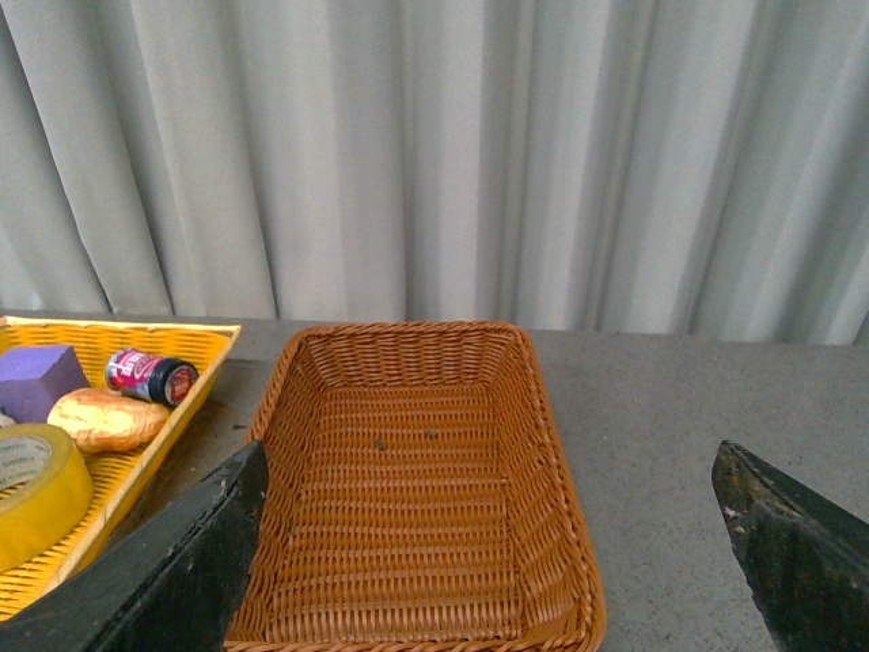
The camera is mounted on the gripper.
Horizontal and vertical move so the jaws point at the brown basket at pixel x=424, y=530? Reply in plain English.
Jog 1.7 centimetres left and 25.9 centimetres down.
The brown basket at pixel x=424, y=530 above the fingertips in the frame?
No.
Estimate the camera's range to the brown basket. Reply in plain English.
Maybe 40.1 centimetres.
